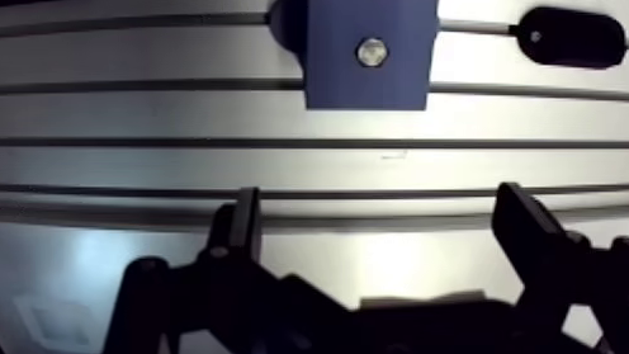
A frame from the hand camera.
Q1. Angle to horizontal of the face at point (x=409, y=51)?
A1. about 1 deg

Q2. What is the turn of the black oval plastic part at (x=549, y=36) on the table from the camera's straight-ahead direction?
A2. about 87 deg

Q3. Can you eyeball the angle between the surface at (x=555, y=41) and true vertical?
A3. about 73 deg

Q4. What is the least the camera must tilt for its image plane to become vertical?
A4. about 56 deg

